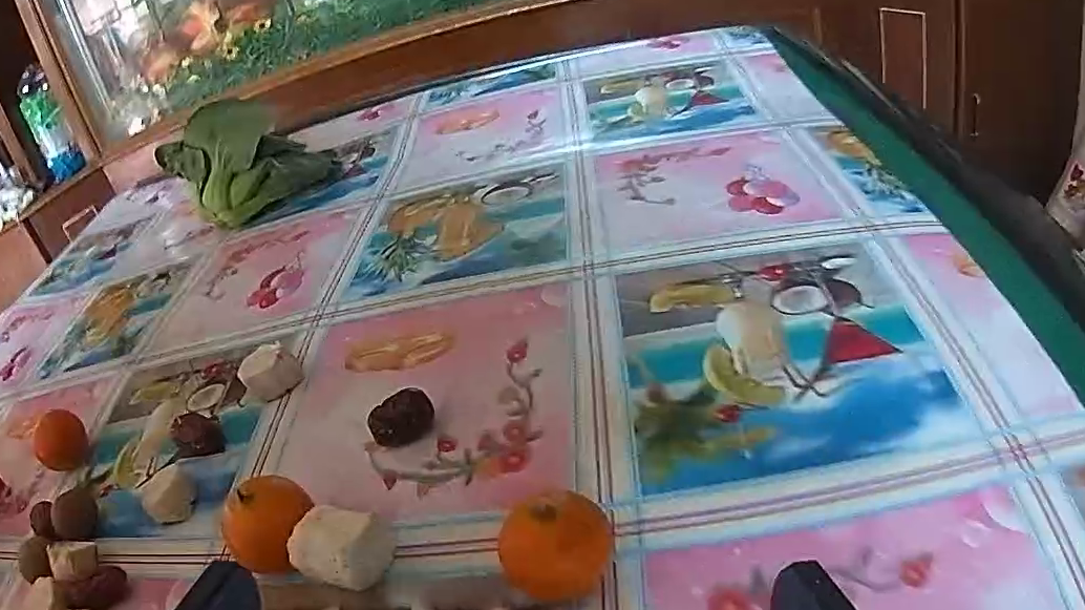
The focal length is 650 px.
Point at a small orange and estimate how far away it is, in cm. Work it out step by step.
Pixel: (554, 535)
Edge pixels: (533, 597), (576, 493)
Apparent span = √((576 − 533)² + (597 − 493)²) = 113 px
Real span ≈ 3.1 cm
Distance from the camera = focal length × real span / apparent span = 650 × 3.1 / 113 = 17.8 cm
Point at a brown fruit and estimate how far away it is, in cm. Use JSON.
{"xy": [77, 507], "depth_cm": 24.1}
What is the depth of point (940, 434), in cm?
18.3
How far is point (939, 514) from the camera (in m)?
0.16
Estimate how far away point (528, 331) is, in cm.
27.9
